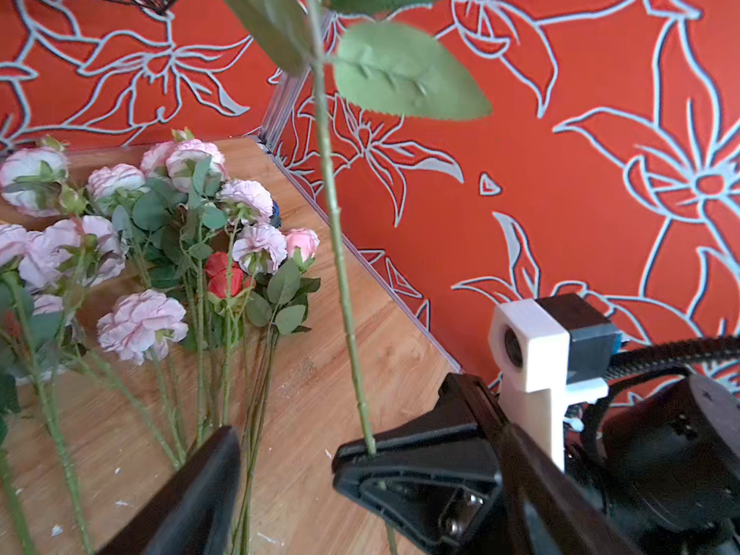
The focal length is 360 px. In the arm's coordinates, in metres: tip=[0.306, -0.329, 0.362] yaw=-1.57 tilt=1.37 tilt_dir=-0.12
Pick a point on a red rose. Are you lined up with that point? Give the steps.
Red rose: at (216, 286)
Going straight down, the gripper lands: below the picture
Error right in the picture ~ -0.043 m
Error up in the picture ~ 0.280 m
Picture right, in the arm's axes = (cos(yaw), sin(yaw)) = (cos(-1.57), sin(-1.57)) = (0.001, -1.000)
Picture up, in the arm's axes = (-sin(yaw), cos(yaw)) = (1.000, 0.001)
Move = error right * picture right + error up * picture up = -0.043 * (0.001, -1.000) + 0.280 * (1.000, 0.001) = (0.280, 0.043) m
Target = tip + move = (0.306, -0.329) + (0.280, 0.043) = (0.586, -0.286) m
Distance to move = sqrt(0.280**2 + 0.043**2) = 0.283 m
Lined up (within 0.02 m)? 0.283 >= 0.02, so no
